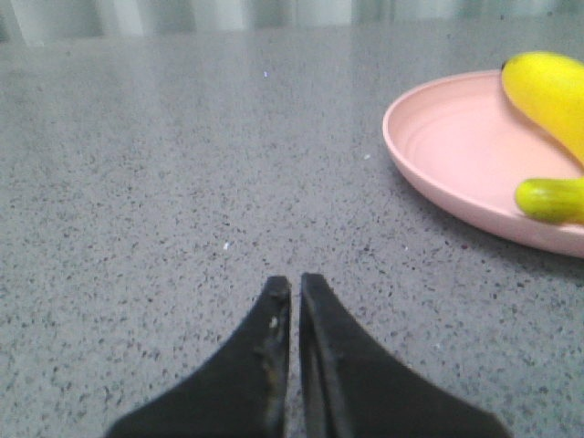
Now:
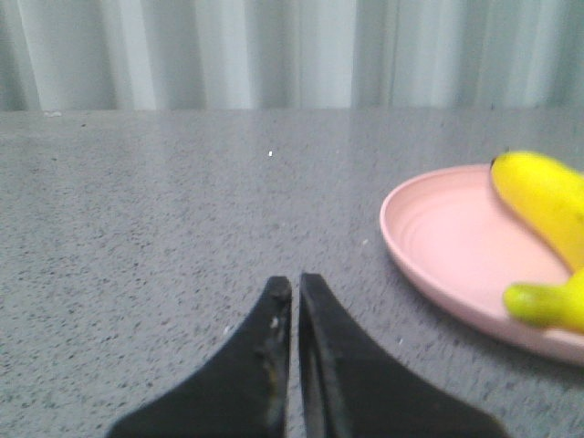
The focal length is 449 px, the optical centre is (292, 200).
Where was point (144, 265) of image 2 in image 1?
[138, 189]
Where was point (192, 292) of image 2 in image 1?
[189, 212]
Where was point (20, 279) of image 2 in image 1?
[12, 207]
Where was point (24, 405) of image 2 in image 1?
[22, 324]
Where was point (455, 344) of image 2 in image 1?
[463, 248]
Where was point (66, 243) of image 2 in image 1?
[56, 170]
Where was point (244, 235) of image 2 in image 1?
[241, 155]
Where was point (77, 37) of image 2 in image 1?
out of view
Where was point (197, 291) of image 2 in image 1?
[194, 211]
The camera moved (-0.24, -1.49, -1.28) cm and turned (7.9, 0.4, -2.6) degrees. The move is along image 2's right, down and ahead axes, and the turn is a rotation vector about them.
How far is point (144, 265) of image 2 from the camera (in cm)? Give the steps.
Match in image 1: (138, 189)
Lens distortion: small
Corrected for the turn = (138, 189) rotated by (-7.9, -0.4, 2.6) degrees = (133, 244)
Parallax in y = 244 − 265 = -21 px
Pixels from centre = 244 − 200 = 44 px
Depth = (focal length × move down − pixels from centre × move ahead) / parallax = (449 × (-1.49) − 44 × (-1.28)) / (-21) = (-669.01 − (-56.32)) / (-21) = -612.69 / (-21) = 29.2 cm
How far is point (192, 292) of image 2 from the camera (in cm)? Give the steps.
Match in image 1: (189, 212)
Lens distortion: small
Corrected for the turn = (189, 212) rotated by (-7.9, -0.4, 2.6) degrees = (183, 270)
Parallax in y = 270 − 292 = -22 px
Pixels from centre = 270 − 200 = 70 px
Depth = (focal length × move down − pixels from centre × move ahead) / parallax = (449 × (-1.49) − 70 × (-1.28)) / (-22) = (-669.01 − (-89.6)) / (-22) = -579.41 / (-22) = 26.3 cm
